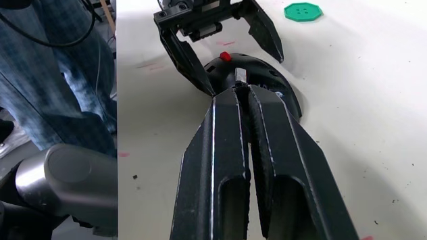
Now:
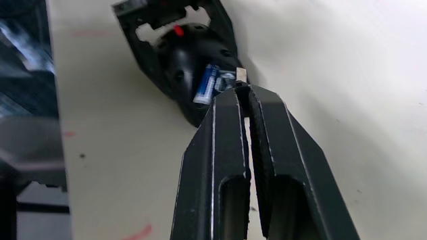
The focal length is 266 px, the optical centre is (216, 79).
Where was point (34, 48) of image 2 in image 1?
[87, 93]
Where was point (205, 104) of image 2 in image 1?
hidden
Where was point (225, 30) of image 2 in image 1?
moved
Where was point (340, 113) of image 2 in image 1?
[414, 155]
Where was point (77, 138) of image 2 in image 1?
[130, 160]
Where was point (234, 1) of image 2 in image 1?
[288, 44]
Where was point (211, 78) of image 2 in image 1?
hidden
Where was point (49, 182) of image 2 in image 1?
[85, 219]
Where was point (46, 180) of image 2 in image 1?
[83, 215]
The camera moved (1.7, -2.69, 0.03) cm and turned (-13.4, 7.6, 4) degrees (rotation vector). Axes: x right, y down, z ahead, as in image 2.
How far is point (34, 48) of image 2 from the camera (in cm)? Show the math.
Same point in image 1: (87, 93)
Lens distortion: small
With the camera's turn undone = (87, 93) rotated by (13.4, -7.6, -4) degrees = (37, 40)
Shift in y = 40 - 48 = -8 px, too small to triangulate
Depth by eye ~ 85.7 cm
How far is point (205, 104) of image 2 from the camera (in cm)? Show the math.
Same point in image 1: hidden, so can't triangulate
Depth by eye ~ 19.3 cm
